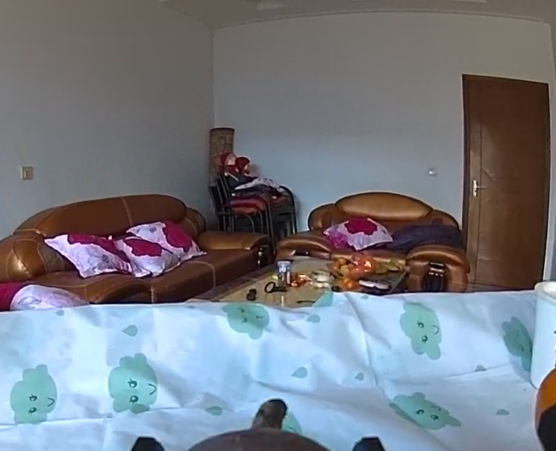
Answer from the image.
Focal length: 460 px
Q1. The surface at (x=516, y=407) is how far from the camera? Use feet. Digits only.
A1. 1.1

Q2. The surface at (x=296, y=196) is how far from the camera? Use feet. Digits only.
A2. 15.3

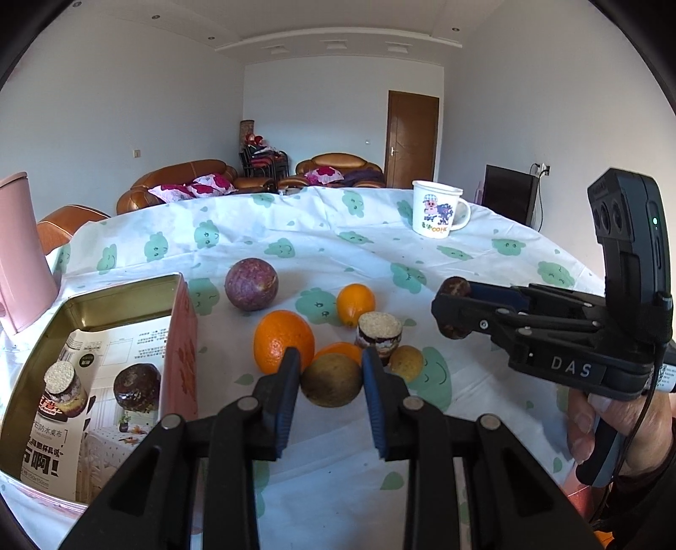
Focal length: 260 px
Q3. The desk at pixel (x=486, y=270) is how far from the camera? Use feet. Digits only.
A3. 1.1

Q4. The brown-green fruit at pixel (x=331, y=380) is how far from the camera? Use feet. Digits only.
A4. 0.4

